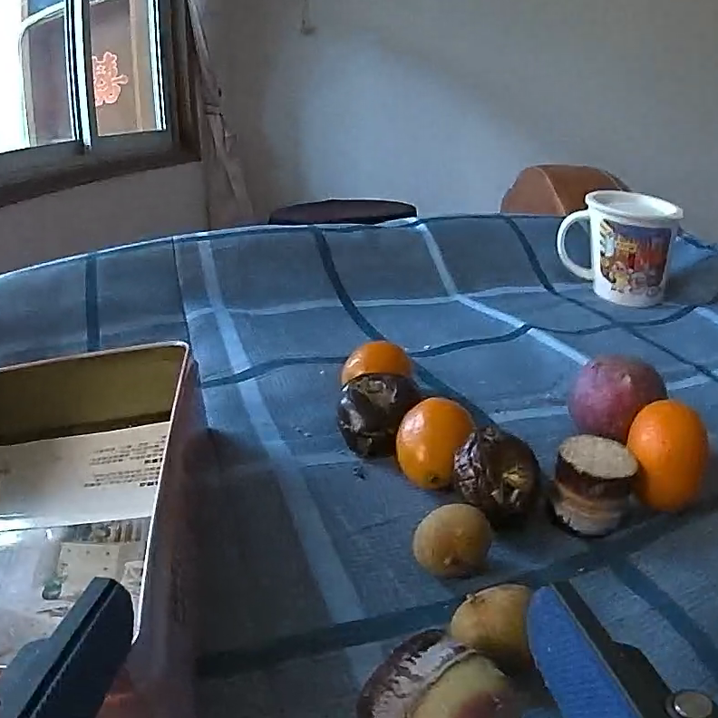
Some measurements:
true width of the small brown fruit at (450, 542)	2.6 cm
